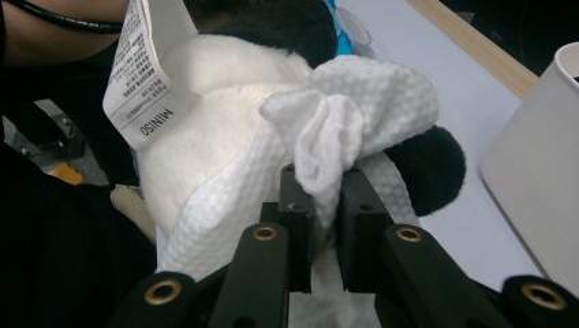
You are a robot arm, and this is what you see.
Which one's further back, point (x=97, y=151) or point (x=37, y=289)? Tell me briefly.
point (x=97, y=151)
Which one's further back, point (x=477, y=231) or point (x=86, y=168)? Tell me briefly.
point (x=86, y=168)
Which one's further back, point (x=424, y=93) or point (x=388, y=153)? Tell me briefly.
point (x=388, y=153)
What is the depth value of point (x=515, y=63)? Tell me briefly.
Maybe 504 mm.
distance from point (x=477, y=231) to point (x=515, y=63)? Tell me briefly.
Roughly 367 mm in a straight line.
